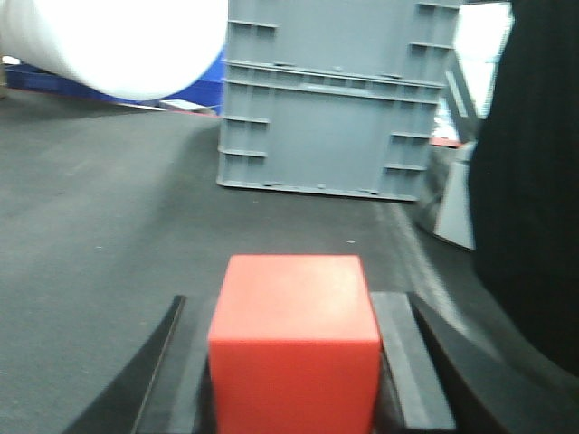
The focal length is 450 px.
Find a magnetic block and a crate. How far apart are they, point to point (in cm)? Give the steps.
Magnetic block: at (295, 334), depth ≈ 8.6 cm
Crate: at (325, 118), depth ≈ 81.5 cm
Gap in the image plane ≈ 18.8 cm
Depth gap = 81.5 − 8.6 = 72.9 cm
Straight-line distance = √(gap in the image plane² + depth gap²) = √(18.8² + 72.9²) = 75.3 cm
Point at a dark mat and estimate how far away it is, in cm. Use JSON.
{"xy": [109, 226], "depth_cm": 65.9}
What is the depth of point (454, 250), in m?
0.71
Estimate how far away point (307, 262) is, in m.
0.11
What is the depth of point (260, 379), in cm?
8.8
